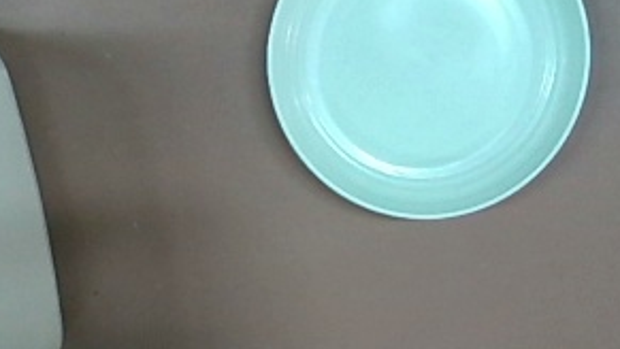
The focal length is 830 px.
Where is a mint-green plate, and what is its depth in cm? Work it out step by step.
Location: (427, 37)
Edge pixels: (269, 56), (589, 56)
Size in pixels = 589 - 269 = 320 px
Actual size ~ 19.8 cm
Depth = focal length * actual size / size in pixels = 830 * 19.8 / 320 = 51.4 cm
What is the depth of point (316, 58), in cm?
52.3
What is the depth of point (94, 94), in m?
0.545
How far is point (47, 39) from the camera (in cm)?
53.8
